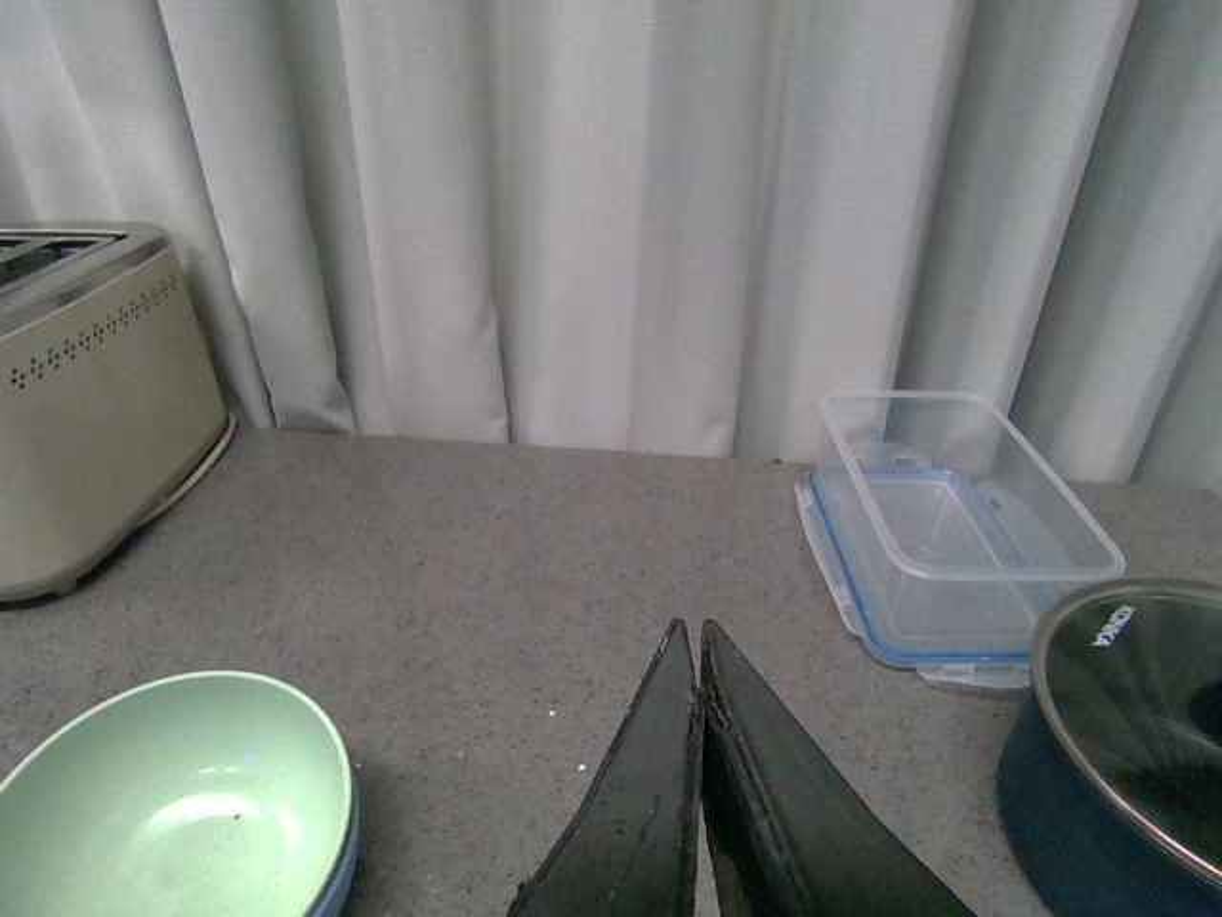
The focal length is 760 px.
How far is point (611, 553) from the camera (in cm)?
53.5
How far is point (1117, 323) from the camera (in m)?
0.553
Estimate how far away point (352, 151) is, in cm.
55.0
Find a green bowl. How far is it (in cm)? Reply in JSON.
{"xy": [193, 797], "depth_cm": 33.5}
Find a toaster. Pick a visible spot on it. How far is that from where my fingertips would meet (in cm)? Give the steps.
Where the fingertips would meet: pixel (671, 639), depth ≈ 10.0 cm
Toaster: pixel (117, 419), depth ≈ 51.4 cm
Ahead = object depth − fingertip depth = 51.4 − 10.0 = 41.4 cm
Right of the fingertips ≈ -34.5 cm
Down from the fingertips ≈ -5.6 cm
Total distance = √(ahead² + right² + down²) = √(41.4² + (-34.5)² + (-5.6)²) = 54.2 cm
